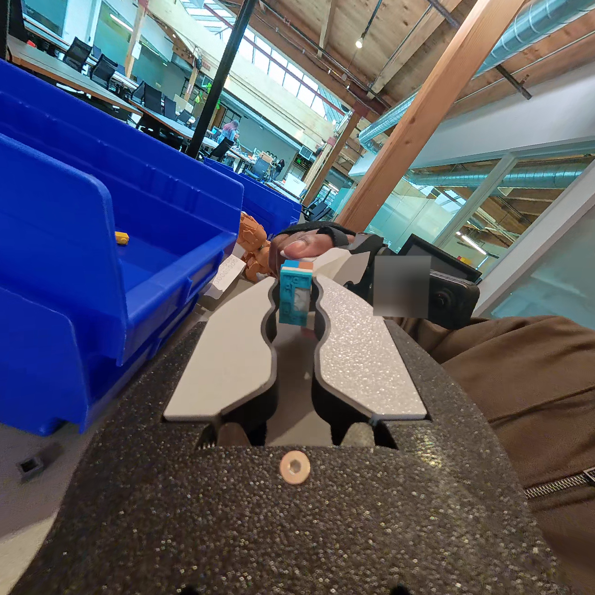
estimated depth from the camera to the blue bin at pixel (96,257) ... 8.6 centimeters
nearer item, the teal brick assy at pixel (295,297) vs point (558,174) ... The teal brick assy at pixel (295,297)
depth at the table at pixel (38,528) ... 11.4 centimeters
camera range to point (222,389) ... 6.9 centimeters
